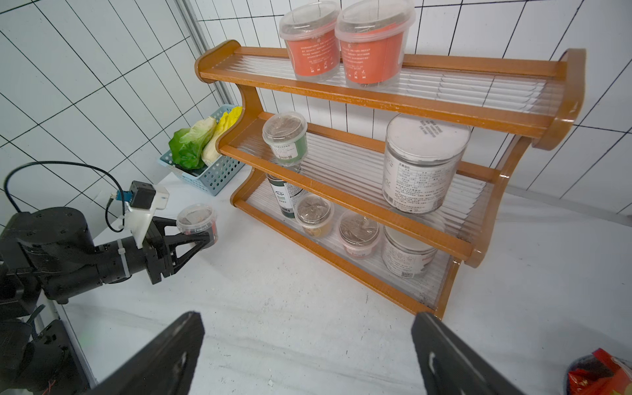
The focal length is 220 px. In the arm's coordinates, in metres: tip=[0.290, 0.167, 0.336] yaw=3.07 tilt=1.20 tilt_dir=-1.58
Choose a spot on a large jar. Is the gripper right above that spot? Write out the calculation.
Large jar: pixel (426, 144)
Where the gripper would land: (343, 386)
Gap right in the picture ≈ 0.119 m
Gap up in the picture ≈ 0.173 m
Picture right, in the arm's axes = (cos(yaw), sin(yaw)) = (cos(3.07), sin(3.07)) = (-0.997, 0.072)
Picture up, in the arm's axes = (-sin(yaw), cos(yaw)) = (-0.072, -0.997)
Move = gap right × picture right + gap up × picture up = 0.119 × (-0.997, 0.072) + 0.173 × (-0.072, -0.997) = (-0.131, -0.164) m
New position = tip + move = (0.290, 0.167) + (-0.131, -0.164) = (0.159, 0.003) m
Distance to move = √((-0.131)² + (-0.164)²) = 0.210 m
Lined up (within 0.02 m)? 0.210 ≥ 0.02, so no
